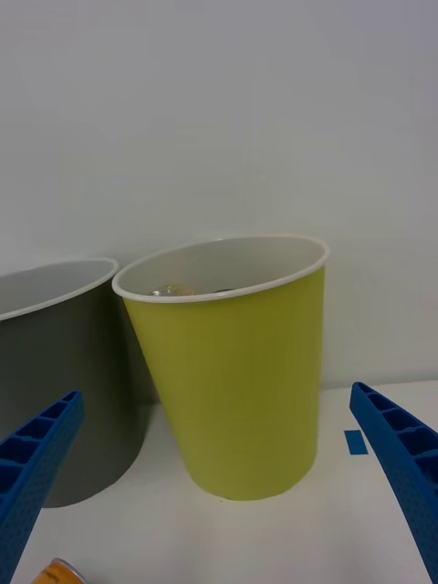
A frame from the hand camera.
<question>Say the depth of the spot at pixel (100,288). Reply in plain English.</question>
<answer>About 354 mm.</answer>
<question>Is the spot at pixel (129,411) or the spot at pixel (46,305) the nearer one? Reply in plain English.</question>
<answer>I'd say the spot at pixel (46,305).</answer>
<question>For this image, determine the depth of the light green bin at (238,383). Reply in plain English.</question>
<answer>Roughly 296 mm.</answer>
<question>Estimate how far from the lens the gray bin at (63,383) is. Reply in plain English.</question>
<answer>Somewhere near 338 mm.</answer>
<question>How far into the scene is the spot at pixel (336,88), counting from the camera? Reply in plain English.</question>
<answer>Somewhere near 376 mm.</answer>
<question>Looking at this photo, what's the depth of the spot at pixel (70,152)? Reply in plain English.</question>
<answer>Roughly 421 mm from the viewpoint.</answer>
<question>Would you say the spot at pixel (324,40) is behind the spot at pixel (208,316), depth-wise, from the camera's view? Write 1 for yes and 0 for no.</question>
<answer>1</answer>
